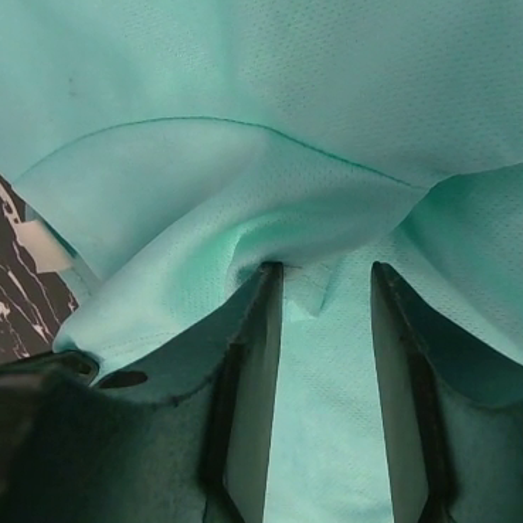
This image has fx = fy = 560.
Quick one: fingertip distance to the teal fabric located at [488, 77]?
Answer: ~67 millimetres
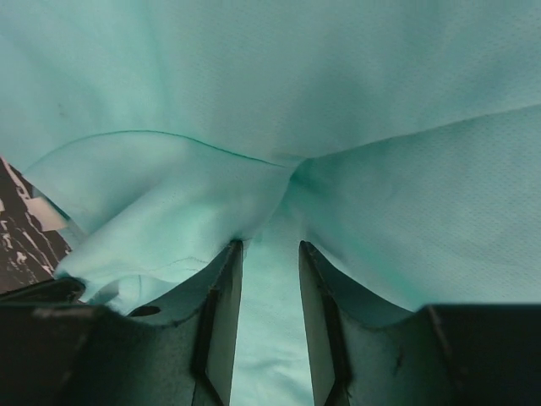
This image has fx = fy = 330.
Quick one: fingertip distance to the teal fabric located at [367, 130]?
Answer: ~66 millimetres
